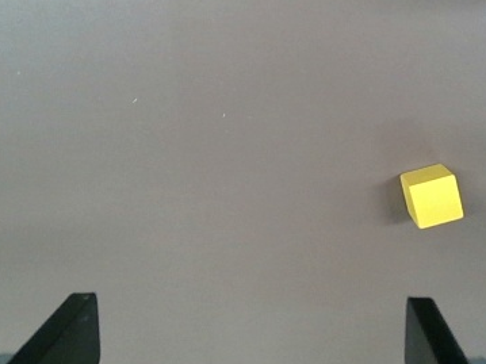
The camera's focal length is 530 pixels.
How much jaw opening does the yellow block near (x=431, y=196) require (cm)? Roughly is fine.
approximately 6 centimeters
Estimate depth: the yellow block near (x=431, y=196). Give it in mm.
approximately 541 millimeters
